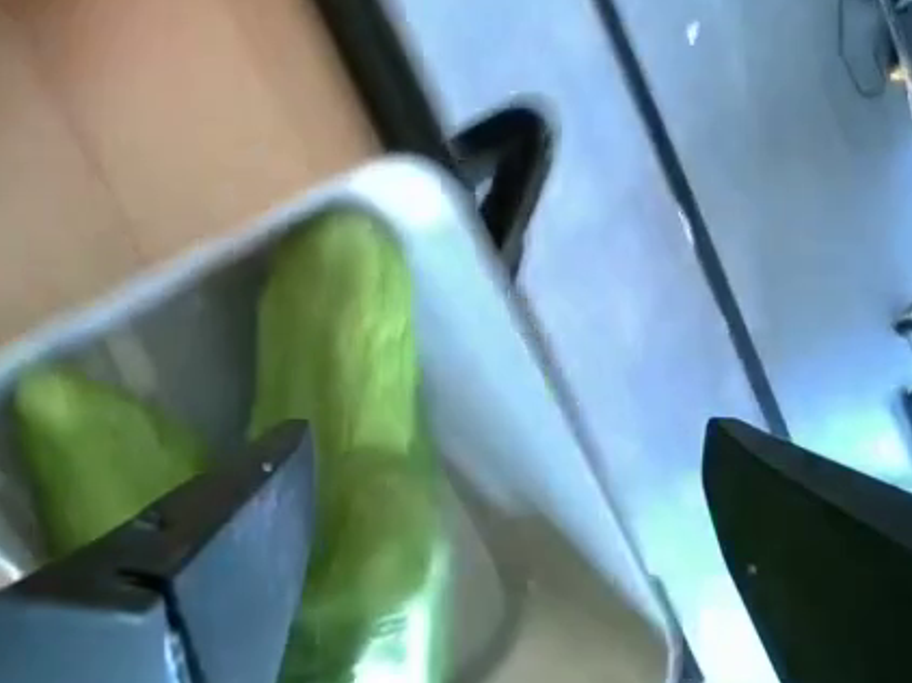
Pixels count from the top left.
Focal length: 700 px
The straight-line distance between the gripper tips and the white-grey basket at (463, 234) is 9.7 centimeters.
